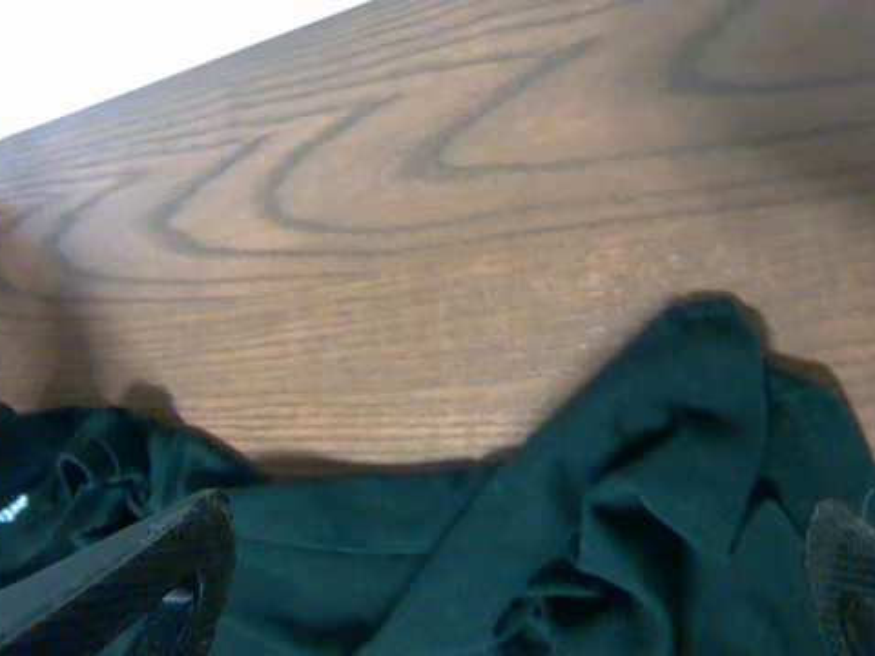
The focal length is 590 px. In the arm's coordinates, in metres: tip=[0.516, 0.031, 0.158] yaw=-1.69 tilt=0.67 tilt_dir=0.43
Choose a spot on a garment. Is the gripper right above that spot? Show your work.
Garment: at (609, 545)
Spot straight below the gripper: (661, 463)
Offset right in the picture ≈ -0.020 m
Offset up in the picture ≈ -0.032 m
Picture right, in the arm's axes = (cos(yaw), sin(yaw)) = (cos(-1.69), sin(-1.69)) = (-0.119, -0.993)
Picture up, in the arm's axes = (-sin(yaw), cos(yaw)) = (0.993, -0.119)
Move = offset right × picture right + offset up × picture up = -0.020 × (-0.119, -0.993) + (-0.032) × (0.993, -0.119) = (-0.029, 0.024) m
New position = tip + move = (0.516, 0.031) + (-0.029, 0.024) = (0.487, 0.055) m
Distance to move = √((-0.029)² + 0.024²) = 0.038 m
Lined up (within 0.02 m)? 0.038 ≥ 0.02, so no
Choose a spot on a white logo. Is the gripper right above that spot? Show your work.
White logo: at (19, 503)
Spot straight below the gripper: (661, 463)
Offset right in the picture ≈ -0.363 m
Offset up in the picture ≈ -0.038 m
Picture right, in the arm's axes = (cos(yaw), sin(yaw)) = (cos(-1.69), sin(-1.69)) = (-0.119, -0.993)
Picture up, in the arm's axes = (-sin(yaw), cos(yaw)) = (0.993, -0.119)
Move = offset right × picture right + offset up × picture up = -0.363 × (-0.119, -0.993) + (-0.038) × (0.993, -0.119) = (0.005, 0.365) m
New position = tip + move = (0.516, 0.031) + (0.005, 0.365) = (0.521, 0.396) m
Distance to move = √(0.005² + 0.365²) = 0.365 m
Lined up (within 0.02 m)? 0.365 ≥ 0.02, so no
